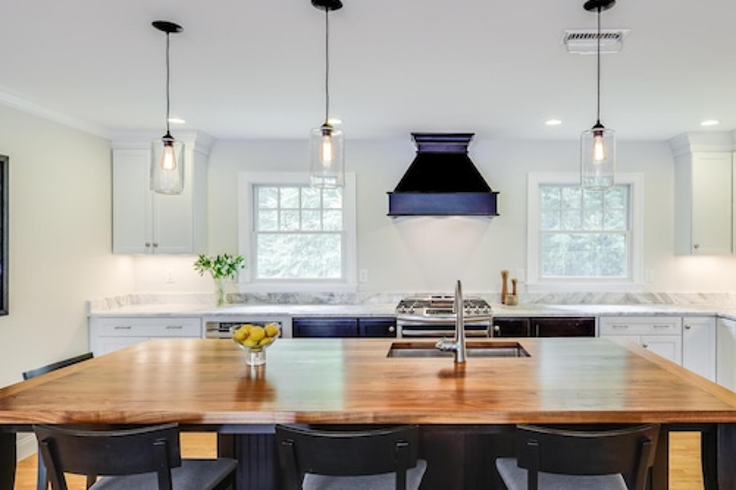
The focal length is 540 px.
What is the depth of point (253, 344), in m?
2.275
